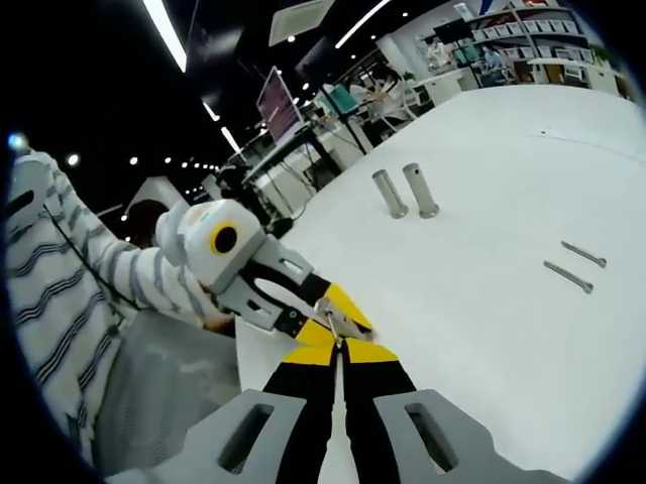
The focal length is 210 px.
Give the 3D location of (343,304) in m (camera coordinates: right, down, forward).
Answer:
(0.008, 0.046, 0.167)

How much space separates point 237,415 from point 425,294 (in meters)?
0.16

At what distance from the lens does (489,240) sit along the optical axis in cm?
15.9

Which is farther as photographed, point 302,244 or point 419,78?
point 419,78

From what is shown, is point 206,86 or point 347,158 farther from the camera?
point 206,86

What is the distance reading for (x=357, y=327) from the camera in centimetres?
16.0

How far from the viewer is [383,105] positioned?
1.93m

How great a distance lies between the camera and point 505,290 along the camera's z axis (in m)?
0.12

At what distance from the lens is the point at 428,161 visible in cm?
33.9

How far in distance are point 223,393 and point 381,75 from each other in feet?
8.59

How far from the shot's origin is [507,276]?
12.5cm

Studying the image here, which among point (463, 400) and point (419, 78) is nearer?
point (463, 400)

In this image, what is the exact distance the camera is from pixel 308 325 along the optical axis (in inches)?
6.06

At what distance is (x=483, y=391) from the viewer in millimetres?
82

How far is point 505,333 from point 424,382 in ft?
0.21

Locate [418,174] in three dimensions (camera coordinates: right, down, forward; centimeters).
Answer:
(9.0, -7.6, 20.7)

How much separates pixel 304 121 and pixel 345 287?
0.57 meters
